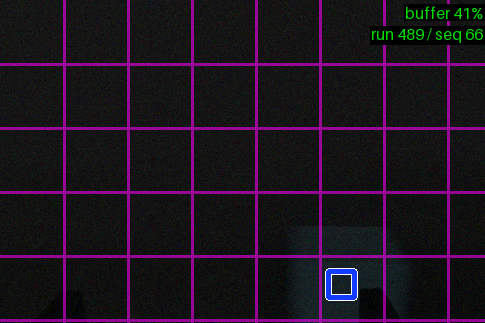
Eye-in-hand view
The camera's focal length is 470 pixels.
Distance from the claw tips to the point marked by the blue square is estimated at 11.5 cm.
